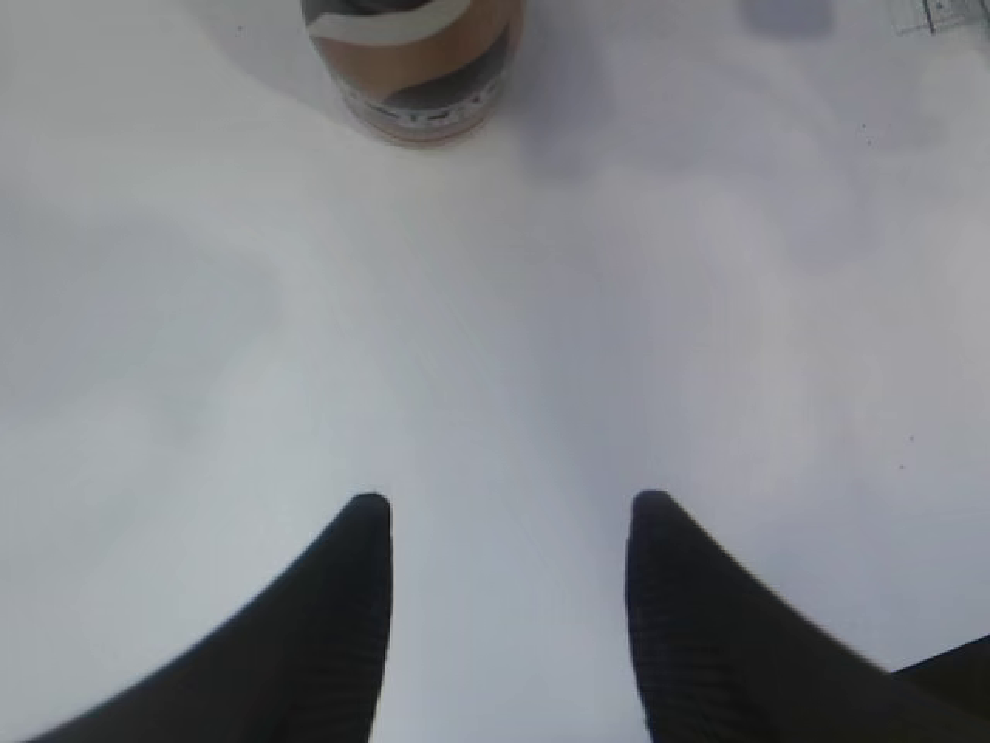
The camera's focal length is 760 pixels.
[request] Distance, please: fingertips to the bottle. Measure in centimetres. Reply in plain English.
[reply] The Euclidean distance from the gripper fingertips to the bottle is 12.0 centimeters.
